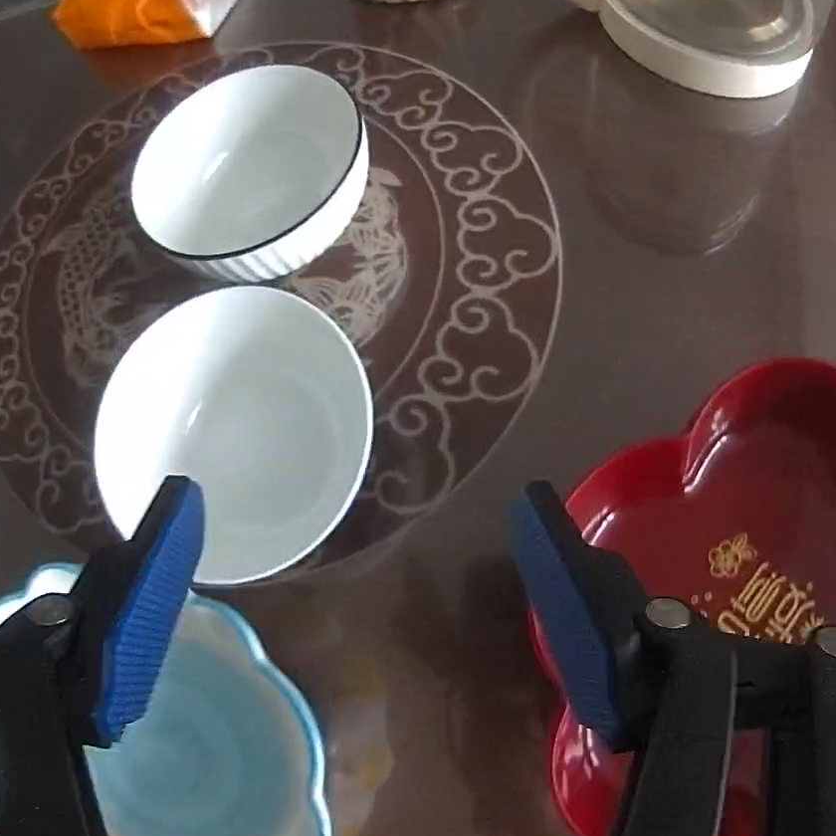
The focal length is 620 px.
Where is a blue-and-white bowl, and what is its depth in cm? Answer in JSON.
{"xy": [212, 787], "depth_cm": 20.2}
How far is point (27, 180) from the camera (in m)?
0.397
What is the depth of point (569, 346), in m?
0.251
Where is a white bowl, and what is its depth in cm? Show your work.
Position in the image: (251, 176)
Edge pixels: (172, 257), (342, 87)
Size in pixels = sqrt((342 - 172)^2 + (257 - 87)^2) = 240 px
Physical size: about 11.0 cm
Depth = focal length * physical size / size in pixels = 620 * 11.0 / 240 = 28.4 cm
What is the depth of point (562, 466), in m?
0.232
